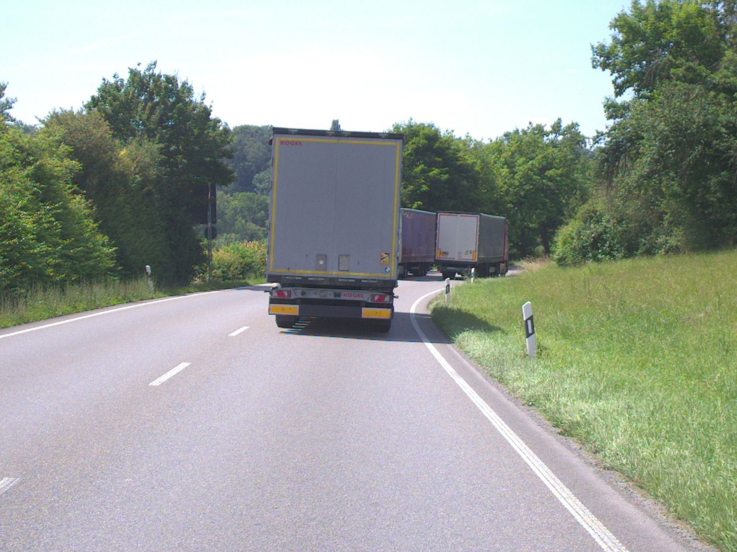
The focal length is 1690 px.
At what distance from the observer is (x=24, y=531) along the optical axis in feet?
30.6

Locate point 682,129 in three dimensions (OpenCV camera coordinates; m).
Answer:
(12.73, -5.92, 68.64)

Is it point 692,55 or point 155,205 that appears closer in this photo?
point 155,205

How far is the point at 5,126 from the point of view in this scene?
4803 centimetres

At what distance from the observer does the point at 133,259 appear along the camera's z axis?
183ft

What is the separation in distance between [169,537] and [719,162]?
68.6 meters

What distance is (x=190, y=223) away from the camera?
223 ft

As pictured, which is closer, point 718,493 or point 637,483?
point 718,493

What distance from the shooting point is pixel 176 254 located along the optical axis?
204 ft

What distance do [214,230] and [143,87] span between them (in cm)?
825

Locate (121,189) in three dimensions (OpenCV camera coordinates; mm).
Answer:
(-8301, -2908, 56833)

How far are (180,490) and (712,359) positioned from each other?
12.1 meters

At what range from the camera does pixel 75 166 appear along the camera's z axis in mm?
49875

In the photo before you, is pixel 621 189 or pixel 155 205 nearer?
pixel 155 205

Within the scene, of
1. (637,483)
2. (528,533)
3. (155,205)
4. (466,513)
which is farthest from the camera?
(155,205)

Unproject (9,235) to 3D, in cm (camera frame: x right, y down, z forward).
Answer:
(-812, -91, 3827)

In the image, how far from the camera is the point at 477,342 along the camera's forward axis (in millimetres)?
30249

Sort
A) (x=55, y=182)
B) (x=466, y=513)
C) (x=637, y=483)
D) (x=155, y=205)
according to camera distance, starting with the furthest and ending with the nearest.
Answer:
1. (x=155, y=205)
2. (x=55, y=182)
3. (x=637, y=483)
4. (x=466, y=513)

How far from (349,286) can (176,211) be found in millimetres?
29630

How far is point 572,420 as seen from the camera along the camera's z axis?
15.5m

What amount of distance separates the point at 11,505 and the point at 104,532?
116 centimetres

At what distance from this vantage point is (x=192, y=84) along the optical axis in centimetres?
6690

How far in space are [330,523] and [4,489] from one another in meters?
2.31
